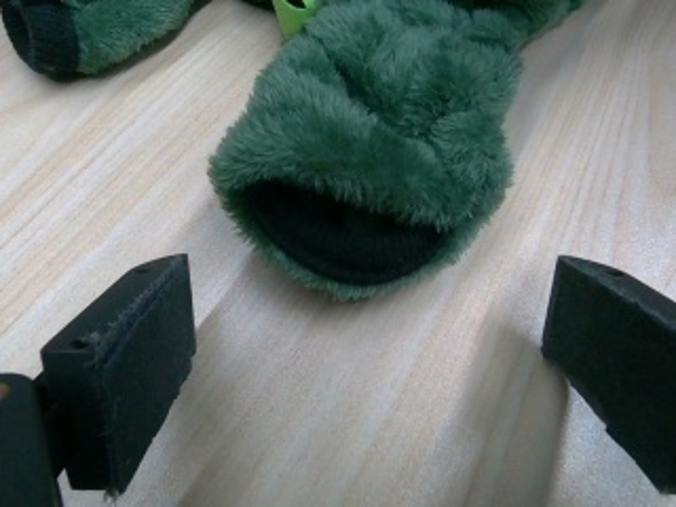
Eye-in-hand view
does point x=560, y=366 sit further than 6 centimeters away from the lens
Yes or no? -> yes
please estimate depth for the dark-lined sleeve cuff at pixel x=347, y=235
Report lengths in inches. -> 3.7 inches
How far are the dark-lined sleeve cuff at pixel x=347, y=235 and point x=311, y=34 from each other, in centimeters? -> 4.3 centimeters
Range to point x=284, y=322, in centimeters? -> 10.6 centimeters
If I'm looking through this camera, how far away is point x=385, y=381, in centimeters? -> 10.0 centimeters
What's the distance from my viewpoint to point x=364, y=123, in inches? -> 3.5 inches
